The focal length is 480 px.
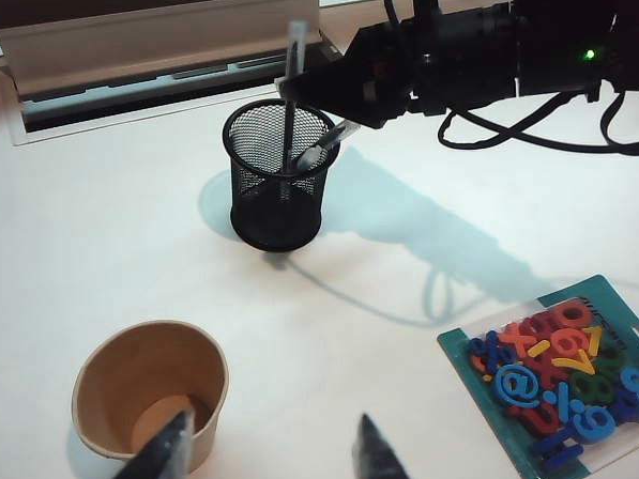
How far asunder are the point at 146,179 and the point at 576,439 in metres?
0.41

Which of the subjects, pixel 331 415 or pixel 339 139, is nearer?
pixel 331 415

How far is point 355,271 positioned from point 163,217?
0.18 m

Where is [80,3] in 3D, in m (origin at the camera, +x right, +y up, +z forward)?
(-0.260, 0.257, 0.531)

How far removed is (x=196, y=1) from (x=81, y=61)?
152 millimetres

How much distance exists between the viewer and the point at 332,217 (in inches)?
17.95

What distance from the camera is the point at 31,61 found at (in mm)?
518

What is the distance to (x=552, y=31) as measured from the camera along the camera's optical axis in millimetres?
259

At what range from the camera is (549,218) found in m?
0.49

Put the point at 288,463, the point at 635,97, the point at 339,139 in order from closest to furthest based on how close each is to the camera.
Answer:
1. the point at 288,463
2. the point at 339,139
3. the point at 635,97

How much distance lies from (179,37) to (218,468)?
47.6 cm

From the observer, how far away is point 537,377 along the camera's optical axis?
0.37 metres

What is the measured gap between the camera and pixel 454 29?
277 millimetres

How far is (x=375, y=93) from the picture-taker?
0.967 ft

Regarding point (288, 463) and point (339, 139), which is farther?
point (339, 139)

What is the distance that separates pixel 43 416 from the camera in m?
0.32

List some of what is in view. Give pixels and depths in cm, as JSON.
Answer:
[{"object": "paper cup", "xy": [149, 398], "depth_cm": 32.1}, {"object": "pen", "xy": [288, 98], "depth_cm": 34.6}]

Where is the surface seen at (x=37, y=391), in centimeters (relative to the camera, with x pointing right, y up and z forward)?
(-19.1, -10.4, 33.2)
